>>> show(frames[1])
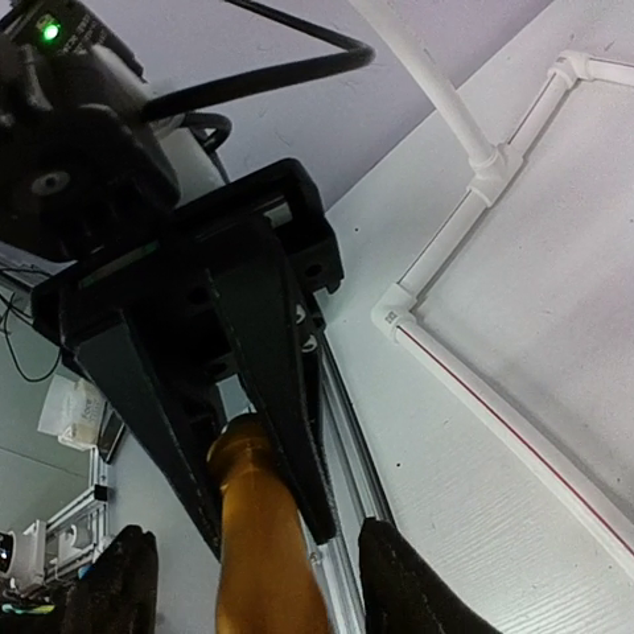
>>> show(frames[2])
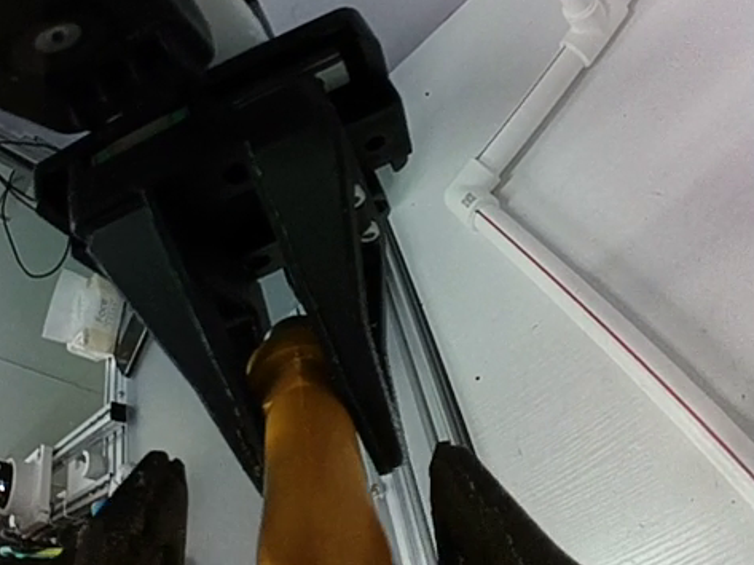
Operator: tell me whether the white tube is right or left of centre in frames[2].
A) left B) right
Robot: B) right
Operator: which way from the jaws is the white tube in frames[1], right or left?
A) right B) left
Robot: A) right
